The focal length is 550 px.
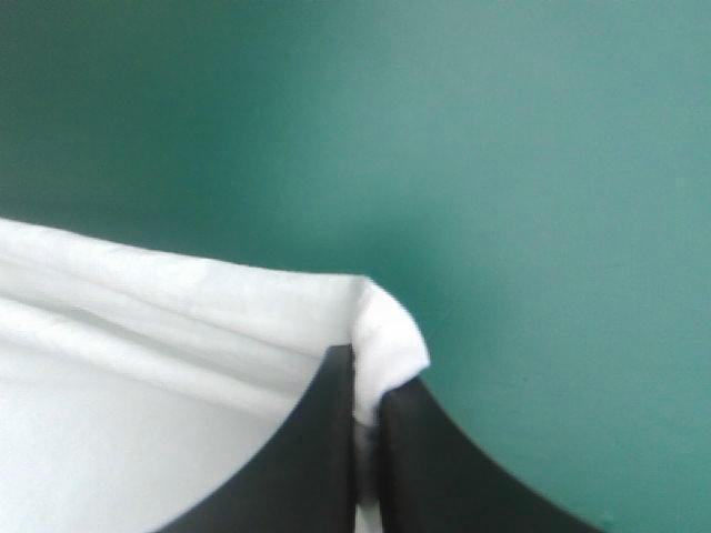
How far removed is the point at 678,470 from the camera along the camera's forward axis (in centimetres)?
23.2

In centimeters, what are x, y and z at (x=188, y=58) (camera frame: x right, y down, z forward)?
(-7.0, -7.7, 23.3)

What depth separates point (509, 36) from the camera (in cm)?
22.3

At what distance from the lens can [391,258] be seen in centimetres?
23.4

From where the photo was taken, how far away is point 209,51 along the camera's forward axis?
0.23 m

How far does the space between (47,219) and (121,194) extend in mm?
35

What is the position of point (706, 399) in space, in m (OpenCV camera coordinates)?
(0.146, 0.066, 0.229)

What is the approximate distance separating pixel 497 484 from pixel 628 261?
0.19m

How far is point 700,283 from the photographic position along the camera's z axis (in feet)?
0.74

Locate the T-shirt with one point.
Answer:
(383, 333)

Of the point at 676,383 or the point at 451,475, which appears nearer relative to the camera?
the point at 451,475

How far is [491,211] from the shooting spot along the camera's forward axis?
0.753ft

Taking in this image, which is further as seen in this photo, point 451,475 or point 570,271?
point 570,271

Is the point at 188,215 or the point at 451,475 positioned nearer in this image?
the point at 451,475

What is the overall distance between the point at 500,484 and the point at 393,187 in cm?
17.1

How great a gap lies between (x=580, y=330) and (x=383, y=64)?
0.451ft

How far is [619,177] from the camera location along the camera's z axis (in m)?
0.23

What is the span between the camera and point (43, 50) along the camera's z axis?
23.7 cm
